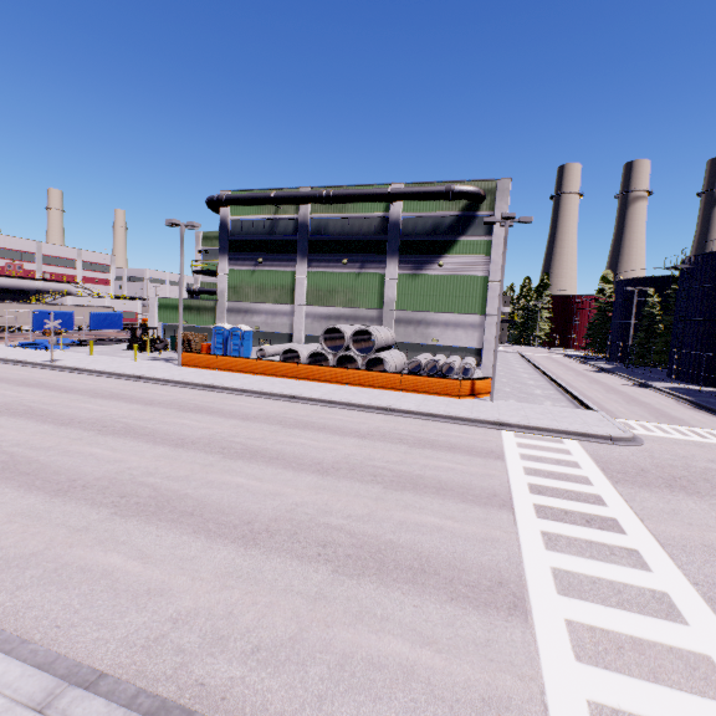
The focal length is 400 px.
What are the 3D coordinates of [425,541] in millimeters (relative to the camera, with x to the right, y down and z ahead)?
(1374, 3715, 8185)

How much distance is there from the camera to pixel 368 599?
21.0 ft

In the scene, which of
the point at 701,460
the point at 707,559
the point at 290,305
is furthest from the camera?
the point at 290,305

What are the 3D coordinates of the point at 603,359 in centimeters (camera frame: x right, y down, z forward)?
(3866, 18, 6273)

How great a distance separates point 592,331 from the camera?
67.9 m

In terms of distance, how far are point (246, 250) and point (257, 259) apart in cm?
141

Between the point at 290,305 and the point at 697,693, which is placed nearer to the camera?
the point at 697,693

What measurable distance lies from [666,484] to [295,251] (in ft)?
98.3

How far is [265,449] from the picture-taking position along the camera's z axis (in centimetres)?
1301

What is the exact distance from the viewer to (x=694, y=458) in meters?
14.9

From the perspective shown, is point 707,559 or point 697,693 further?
point 707,559

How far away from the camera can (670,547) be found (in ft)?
28.0

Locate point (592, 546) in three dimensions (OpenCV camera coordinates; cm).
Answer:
(488, 391, 839)

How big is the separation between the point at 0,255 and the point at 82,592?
89.5 m

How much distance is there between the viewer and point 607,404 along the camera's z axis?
24.7 metres

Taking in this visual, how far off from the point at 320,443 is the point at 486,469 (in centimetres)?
556

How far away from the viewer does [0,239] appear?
228ft

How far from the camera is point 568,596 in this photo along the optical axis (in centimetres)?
679

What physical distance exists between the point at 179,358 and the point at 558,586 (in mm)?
26679

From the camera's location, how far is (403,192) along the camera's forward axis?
29.7 meters

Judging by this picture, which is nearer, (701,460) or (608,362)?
(701,460)

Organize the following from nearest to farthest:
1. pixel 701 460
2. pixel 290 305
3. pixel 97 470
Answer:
1. pixel 97 470
2. pixel 701 460
3. pixel 290 305

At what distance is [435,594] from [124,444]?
10.6 m
